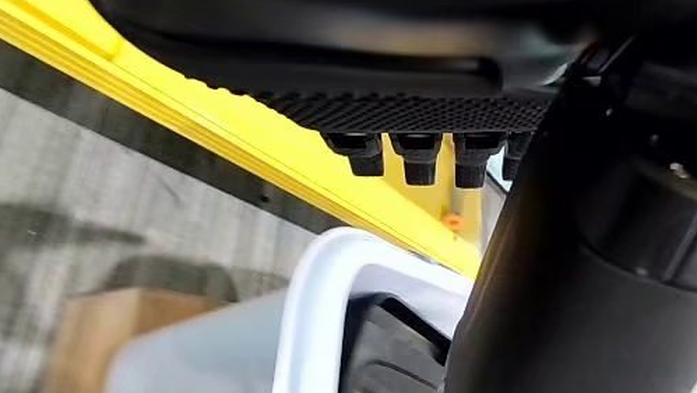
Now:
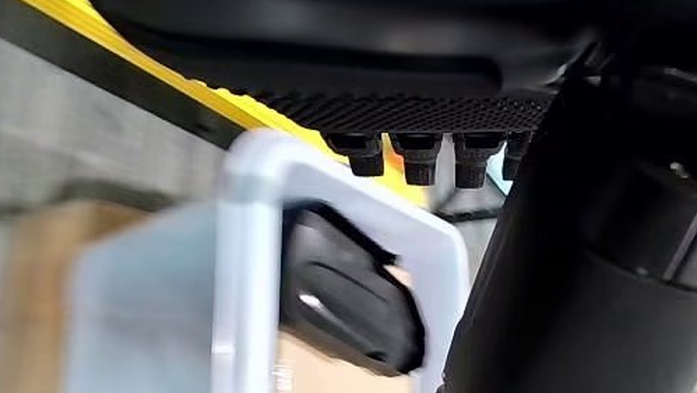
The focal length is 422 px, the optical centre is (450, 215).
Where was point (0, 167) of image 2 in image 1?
[61, 250]
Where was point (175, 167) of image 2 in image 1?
[234, 239]
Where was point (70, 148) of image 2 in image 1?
[133, 227]
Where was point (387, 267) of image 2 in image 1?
hidden
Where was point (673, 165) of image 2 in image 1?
on the gripper
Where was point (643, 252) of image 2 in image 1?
on the gripper
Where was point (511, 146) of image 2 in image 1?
on the gripper
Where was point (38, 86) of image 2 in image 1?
[105, 166]
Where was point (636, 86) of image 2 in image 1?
on the gripper
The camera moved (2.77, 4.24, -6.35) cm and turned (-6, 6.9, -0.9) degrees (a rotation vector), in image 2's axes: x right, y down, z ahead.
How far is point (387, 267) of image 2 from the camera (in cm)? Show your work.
In image 1: hidden, so can't triangulate
Depth by eye ~ 56.7 cm
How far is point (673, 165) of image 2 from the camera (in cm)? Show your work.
In image 1: it moves with the camera, so can't triangulate
Depth by eye ~ 6.0 cm
